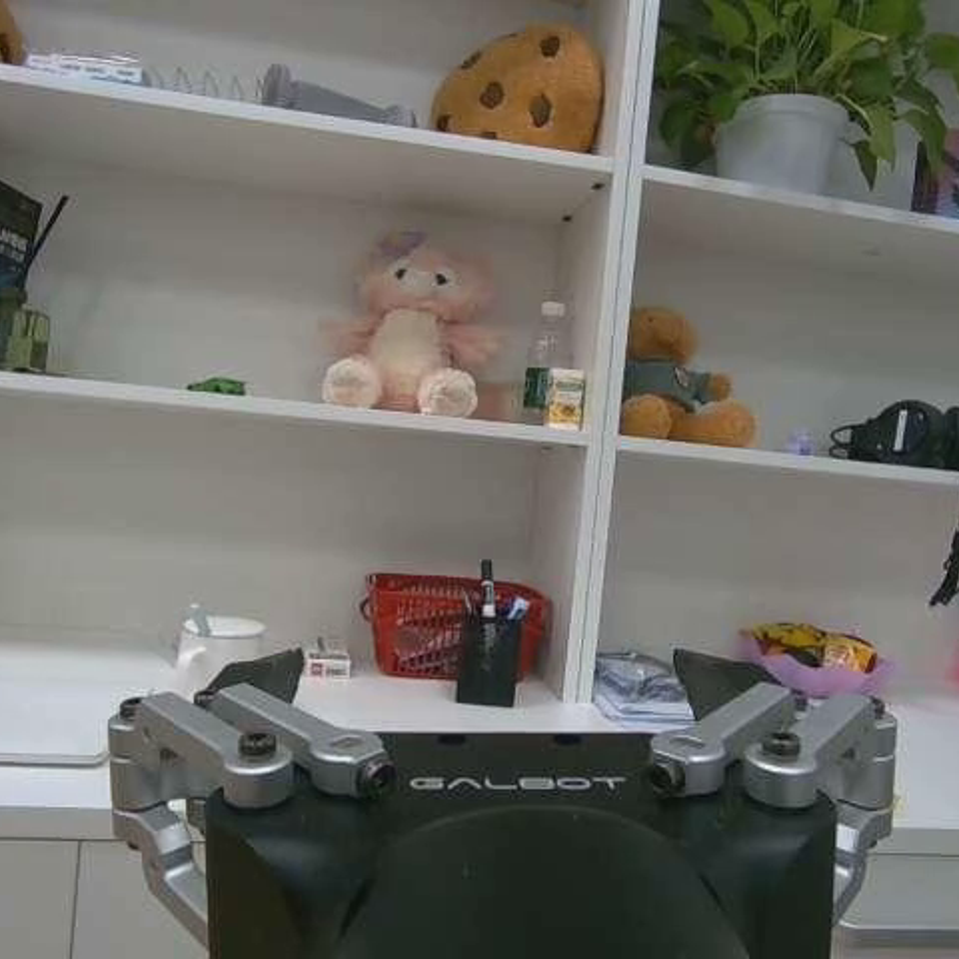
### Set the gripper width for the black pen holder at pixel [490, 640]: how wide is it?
70 mm

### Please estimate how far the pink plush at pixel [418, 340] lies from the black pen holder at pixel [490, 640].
407 mm

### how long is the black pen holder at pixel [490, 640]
104 mm

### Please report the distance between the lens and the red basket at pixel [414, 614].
1018 mm

